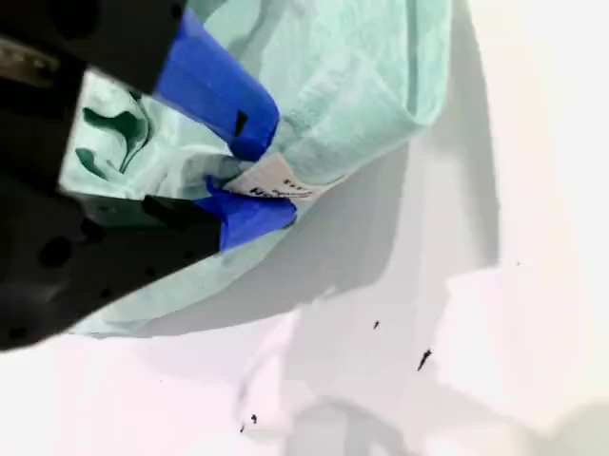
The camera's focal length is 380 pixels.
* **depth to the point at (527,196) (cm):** 13.6
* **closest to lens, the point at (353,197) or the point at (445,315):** point at (445,315)
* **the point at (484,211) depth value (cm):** 14.3
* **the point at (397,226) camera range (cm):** 16.1
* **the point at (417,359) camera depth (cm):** 14.8
